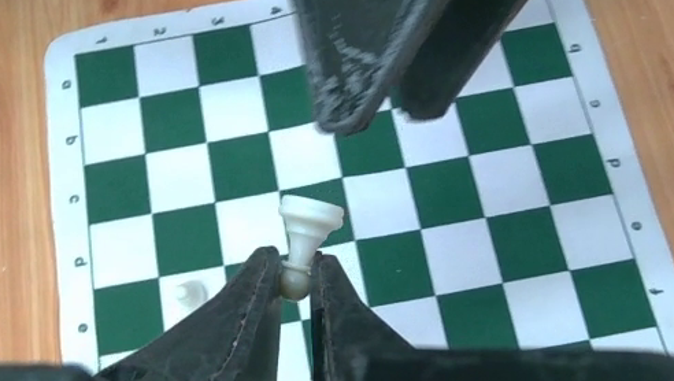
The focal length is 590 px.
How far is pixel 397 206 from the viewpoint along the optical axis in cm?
33.3

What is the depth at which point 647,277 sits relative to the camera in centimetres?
32.1

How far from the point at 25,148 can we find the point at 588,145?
332 mm

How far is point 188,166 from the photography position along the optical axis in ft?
1.12

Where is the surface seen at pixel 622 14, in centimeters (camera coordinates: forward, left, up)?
(36.6, -17.6, 10.8)

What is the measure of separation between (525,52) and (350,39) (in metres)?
0.26

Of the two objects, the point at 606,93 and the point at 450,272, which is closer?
the point at 450,272

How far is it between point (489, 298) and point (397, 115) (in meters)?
0.12

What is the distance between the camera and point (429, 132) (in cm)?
34.5

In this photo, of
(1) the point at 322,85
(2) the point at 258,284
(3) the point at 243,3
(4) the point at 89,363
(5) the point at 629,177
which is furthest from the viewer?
(3) the point at 243,3

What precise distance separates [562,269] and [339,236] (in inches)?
4.83

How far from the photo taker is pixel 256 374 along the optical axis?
0.335 ft

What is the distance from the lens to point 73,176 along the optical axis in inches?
13.42

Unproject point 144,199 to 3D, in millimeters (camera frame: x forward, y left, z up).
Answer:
(336, 111, -5)

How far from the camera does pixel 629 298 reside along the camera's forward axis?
1.043 ft

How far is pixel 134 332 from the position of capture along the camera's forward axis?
0.32 metres

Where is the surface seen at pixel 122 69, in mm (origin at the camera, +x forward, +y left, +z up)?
(360, 133, 75)

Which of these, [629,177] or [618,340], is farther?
[629,177]

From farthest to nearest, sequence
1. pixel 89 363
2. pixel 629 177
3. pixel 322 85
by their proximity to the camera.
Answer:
pixel 629 177
pixel 89 363
pixel 322 85

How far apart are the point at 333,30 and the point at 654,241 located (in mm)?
266

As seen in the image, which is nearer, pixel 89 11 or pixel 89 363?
pixel 89 363

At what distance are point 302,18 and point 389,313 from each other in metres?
0.21

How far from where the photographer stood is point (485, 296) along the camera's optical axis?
31.9 centimetres
